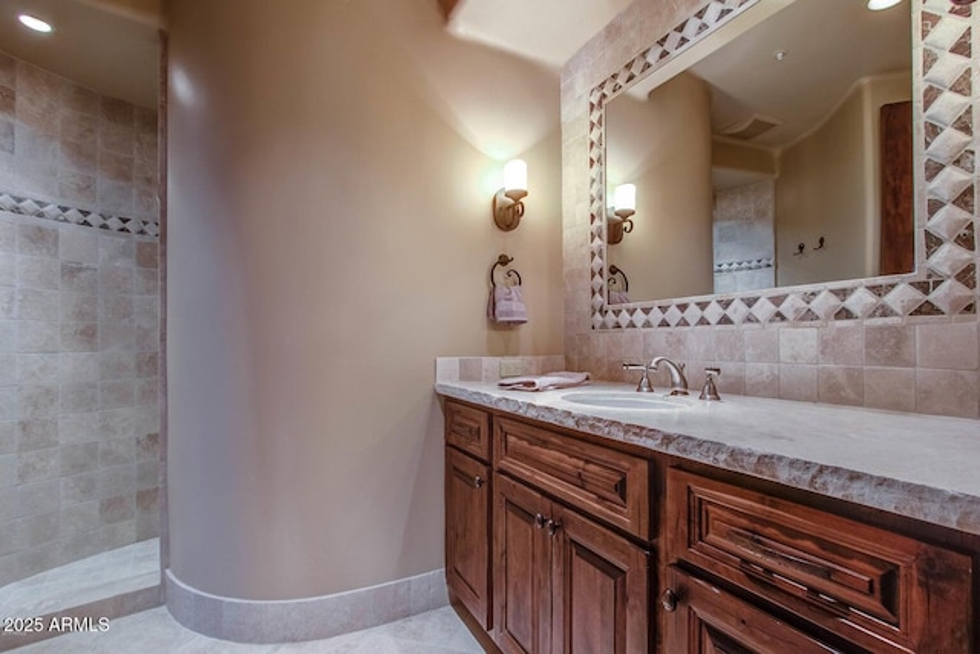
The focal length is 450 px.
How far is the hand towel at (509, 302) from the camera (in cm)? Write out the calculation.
Endpoints: (509, 285), (509, 324)
Actual span: about 16.9 cm
Span in pixels = 324 - 285 = 39 px
Depth = focal length * actual span / span in pixels = 450 * 16.9 / 39 = 195.0 cm
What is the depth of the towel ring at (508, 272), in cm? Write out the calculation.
Endpoints: (489, 278), (522, 278)
Actual span: about 15.0 cm
Span in pixels = 522 - 489 = 33 px
Depth = focal length * actual span / span in pixels = 450 * 15.0 / 33 = 204.5 cm
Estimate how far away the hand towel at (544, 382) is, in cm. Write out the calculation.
Endpoints: (499, 387), (590, 377)
Actual span: about 33.2 cm
Span in pixels = sqrt((590 - 499)^2 + (387 - 377)^2) = 92 px
Depth = focal length * actual span / span in pixels = 450 * 33.2 / 92 = 162.4 cm
